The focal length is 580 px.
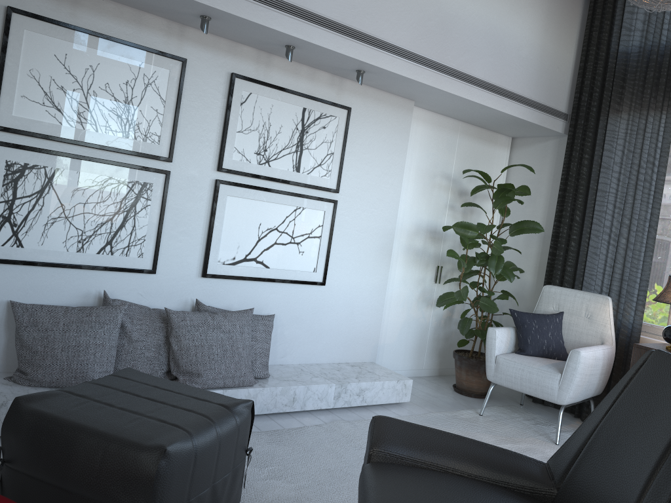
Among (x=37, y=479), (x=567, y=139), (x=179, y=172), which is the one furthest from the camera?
(x=567, y=139)

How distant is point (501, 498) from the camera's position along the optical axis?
1556 mm

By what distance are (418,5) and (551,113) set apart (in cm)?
161

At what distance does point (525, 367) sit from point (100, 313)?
2.31 metres

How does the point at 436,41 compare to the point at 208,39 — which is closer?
the point at 208,39

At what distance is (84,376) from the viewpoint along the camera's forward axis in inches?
97.8

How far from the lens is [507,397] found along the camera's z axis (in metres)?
4.03

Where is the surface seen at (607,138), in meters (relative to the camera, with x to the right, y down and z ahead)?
(1.78, -0.59, 3.80)

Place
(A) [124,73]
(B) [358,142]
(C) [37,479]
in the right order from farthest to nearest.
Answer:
1. (B) [358,142]
2. (A) [124,73]
3. (C) [37,479]

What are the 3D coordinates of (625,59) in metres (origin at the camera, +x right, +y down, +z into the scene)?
(1.89, -1.10, 3.78)

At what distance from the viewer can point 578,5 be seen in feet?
13.4

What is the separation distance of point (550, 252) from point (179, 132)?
8.67 feet

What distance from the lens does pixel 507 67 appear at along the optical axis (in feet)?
12.2

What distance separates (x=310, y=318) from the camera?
350 cm

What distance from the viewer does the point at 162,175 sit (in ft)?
9.46

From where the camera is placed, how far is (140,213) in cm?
284

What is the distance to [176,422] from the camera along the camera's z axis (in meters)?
1.71

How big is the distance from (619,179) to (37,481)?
3.49m

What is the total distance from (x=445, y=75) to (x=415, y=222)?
1075mm

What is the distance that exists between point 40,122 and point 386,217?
2073mm

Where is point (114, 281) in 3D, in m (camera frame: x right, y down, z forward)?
(-1.07, 0.26, 2.81)

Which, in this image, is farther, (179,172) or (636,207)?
(636,207)
